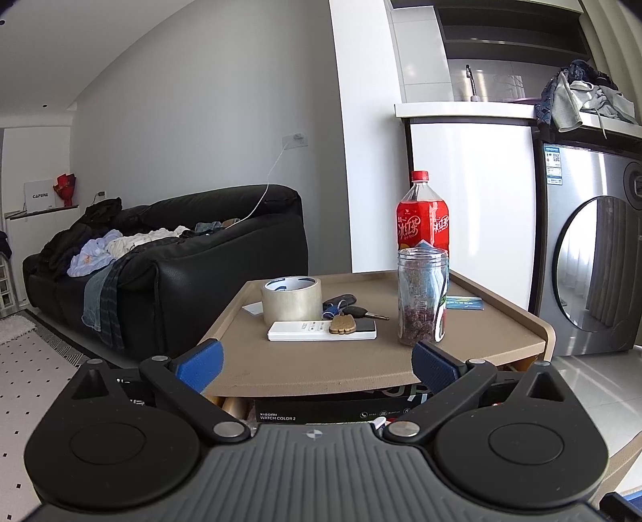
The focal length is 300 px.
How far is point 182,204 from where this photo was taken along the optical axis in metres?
1.83

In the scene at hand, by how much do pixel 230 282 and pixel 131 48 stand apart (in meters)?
3.00

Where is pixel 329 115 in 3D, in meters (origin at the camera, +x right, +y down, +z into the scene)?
(0.070, -0.900, 1.596)

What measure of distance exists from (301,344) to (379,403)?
0.12 meters

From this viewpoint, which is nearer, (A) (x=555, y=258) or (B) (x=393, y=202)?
(A) (x=555, y=258)

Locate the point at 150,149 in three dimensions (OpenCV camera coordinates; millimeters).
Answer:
(-1464, -1050, 2190)

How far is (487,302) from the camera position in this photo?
1.428 ft

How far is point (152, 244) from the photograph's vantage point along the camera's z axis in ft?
3.61

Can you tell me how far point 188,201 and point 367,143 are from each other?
1.25 m

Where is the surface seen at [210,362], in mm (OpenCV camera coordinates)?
(-49, 43, 126)

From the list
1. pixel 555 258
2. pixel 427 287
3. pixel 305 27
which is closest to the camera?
pixel 427 287

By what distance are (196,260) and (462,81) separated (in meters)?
1.55

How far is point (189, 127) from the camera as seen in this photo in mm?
1972

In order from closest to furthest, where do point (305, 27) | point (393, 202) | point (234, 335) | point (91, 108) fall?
1. point (234, 335)
2. point (393, 202)
3. point (305, 27)
4. point (91, 108)

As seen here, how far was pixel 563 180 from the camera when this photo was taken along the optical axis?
28.80 inches

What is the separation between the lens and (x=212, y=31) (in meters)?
1.67

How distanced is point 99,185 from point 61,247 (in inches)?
64.40

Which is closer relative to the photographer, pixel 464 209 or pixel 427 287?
pixel 427 287

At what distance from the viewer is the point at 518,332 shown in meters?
0.32

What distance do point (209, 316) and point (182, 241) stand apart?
0.31 m

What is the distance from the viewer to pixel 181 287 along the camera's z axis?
2.769 ft

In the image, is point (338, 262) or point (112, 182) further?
point (112, 182)

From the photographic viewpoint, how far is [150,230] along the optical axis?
1940mm
